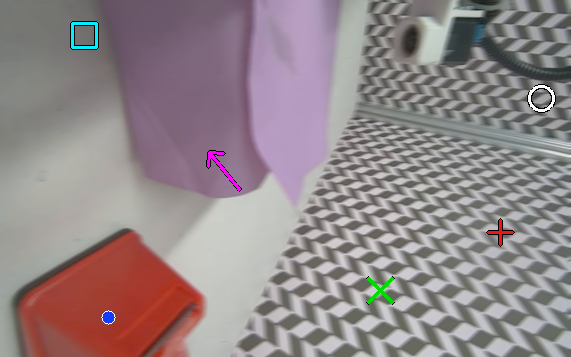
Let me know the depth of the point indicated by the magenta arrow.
roughly 0.13 m
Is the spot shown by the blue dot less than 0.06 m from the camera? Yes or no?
no
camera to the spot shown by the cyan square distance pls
roughly 0.12 m
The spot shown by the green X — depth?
roughly 0.50 m
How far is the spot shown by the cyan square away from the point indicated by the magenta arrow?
roughly 0.07 m
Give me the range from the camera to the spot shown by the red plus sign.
roughly 0.57 m
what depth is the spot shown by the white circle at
roughly 0.67 m
